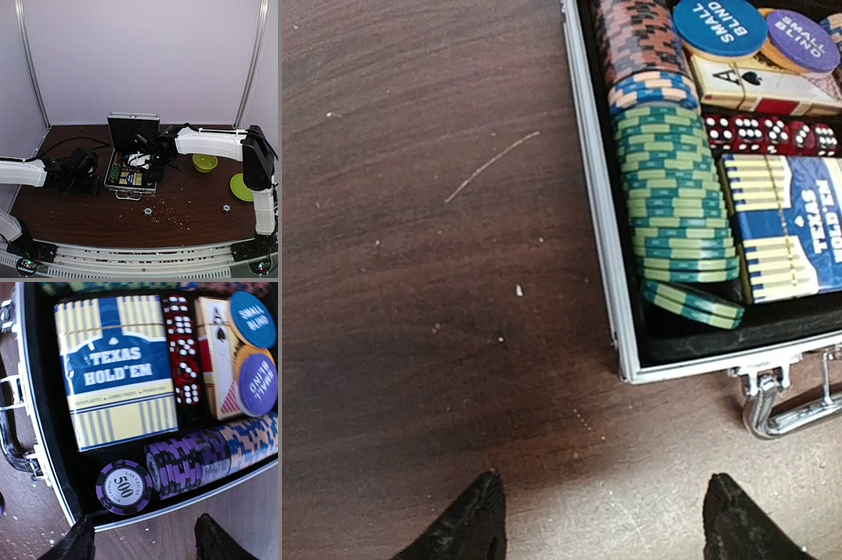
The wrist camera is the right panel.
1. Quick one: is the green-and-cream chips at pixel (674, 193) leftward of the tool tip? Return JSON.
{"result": false}
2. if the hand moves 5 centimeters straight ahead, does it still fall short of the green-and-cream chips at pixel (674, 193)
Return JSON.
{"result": true}
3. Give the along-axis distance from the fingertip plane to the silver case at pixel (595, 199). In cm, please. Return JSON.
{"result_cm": 8.4}
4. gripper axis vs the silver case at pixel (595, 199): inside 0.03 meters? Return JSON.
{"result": false}
